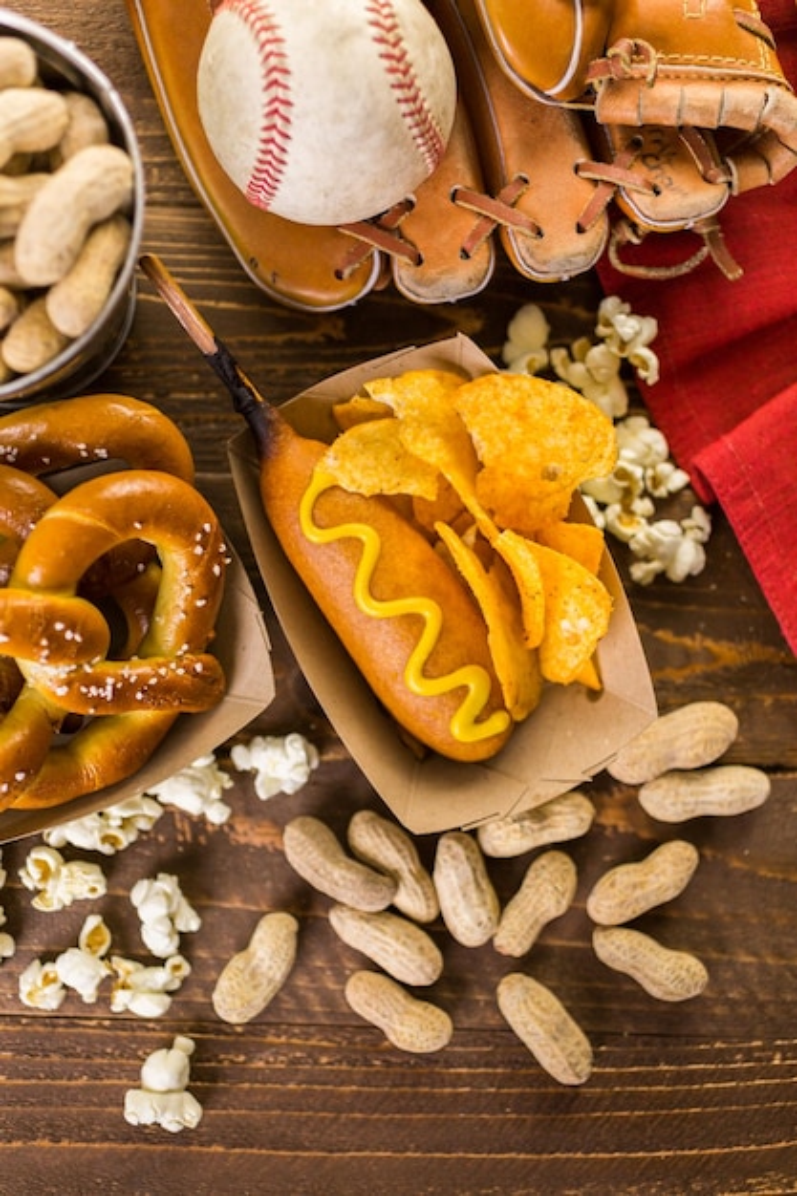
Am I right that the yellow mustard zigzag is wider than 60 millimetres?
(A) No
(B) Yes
A
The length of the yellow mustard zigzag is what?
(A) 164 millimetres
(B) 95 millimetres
B
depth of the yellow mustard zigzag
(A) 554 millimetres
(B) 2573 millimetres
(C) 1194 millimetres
A
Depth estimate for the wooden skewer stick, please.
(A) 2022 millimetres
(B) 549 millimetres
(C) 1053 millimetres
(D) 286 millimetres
B
